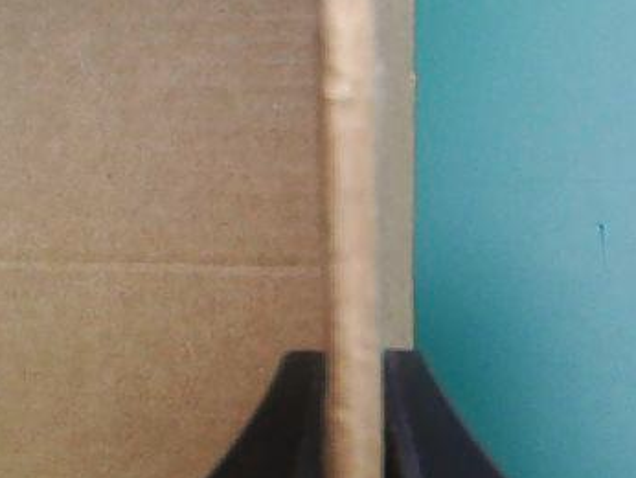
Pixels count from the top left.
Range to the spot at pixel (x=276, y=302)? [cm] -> Roughly 17.5 cm
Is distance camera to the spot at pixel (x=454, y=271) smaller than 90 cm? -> Yes
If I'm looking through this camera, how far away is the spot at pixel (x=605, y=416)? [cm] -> Roughly 33.8 cm
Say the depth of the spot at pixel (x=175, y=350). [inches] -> Roughly 7.0 in
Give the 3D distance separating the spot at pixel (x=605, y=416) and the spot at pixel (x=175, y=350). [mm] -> Roughly 213 mm
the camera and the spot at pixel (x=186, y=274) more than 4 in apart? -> Yes
